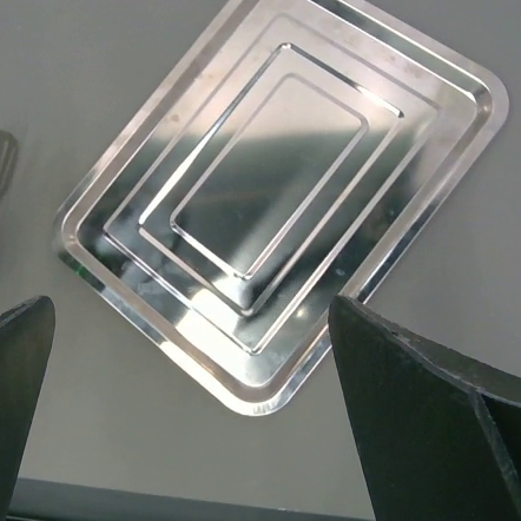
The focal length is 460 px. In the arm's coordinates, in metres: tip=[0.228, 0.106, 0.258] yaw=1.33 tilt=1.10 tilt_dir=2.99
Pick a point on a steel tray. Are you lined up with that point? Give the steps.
Steel tray: pixel (287, 162)
Going straight down, the gripper lands at: (246, 330)
Gap right in the image ≈ 0.038 m
Gap up in the image ≈ 0.144 m
Image right, in the arm's axes = (cos(yaw), sin(yaw)) = (cos(1.33), sin(1.33)) = (0.238, 0.971)
Image up, in the arm's axes = (-sin(yaw), cos(yaw)) = (-0.971, 0.238)
Move = gap right × image right + gap up × image up = 0.038 × (0.238, 0.971) + 0.144 × (-0.971, 0.238) = (-0.131, 0.071) m
Goal = tip + move = (0.228, 0.106) + (-0.131, 0.071) = (0.097, 0.177) m
Distance to move = √((-0.131)² + 0.071²) = 0.149 m
Lined up (within 0.02 m)? 0.149 ≥ 0.02, so no
